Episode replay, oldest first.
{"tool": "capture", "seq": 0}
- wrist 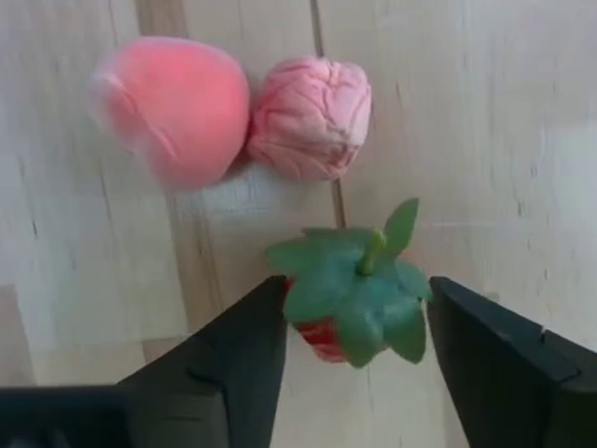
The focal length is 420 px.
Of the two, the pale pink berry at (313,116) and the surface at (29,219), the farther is the surface at (29,219).
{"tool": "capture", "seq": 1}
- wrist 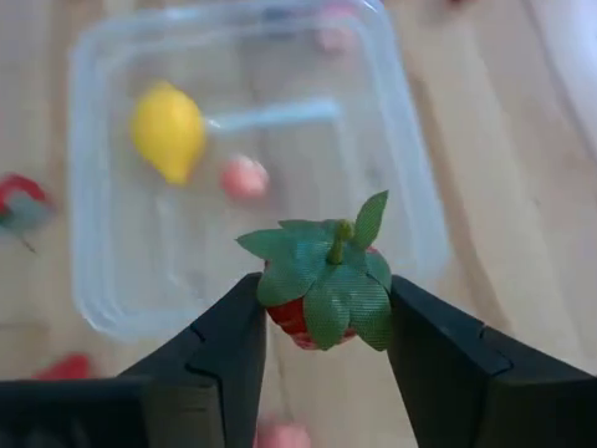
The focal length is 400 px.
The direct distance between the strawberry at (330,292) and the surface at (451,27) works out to 28.6 centimetres.
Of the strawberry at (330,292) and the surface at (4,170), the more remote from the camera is the surface at (4,170).
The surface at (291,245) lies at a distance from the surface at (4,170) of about 26.5 centimetres.
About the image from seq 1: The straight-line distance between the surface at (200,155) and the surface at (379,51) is 13.0 centimetres.
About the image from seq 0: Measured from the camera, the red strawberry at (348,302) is 9.8 centimetres away.
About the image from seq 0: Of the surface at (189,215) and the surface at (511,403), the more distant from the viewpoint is the surface at (189,215).
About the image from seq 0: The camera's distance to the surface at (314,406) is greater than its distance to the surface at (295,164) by 2.5 centimetres.
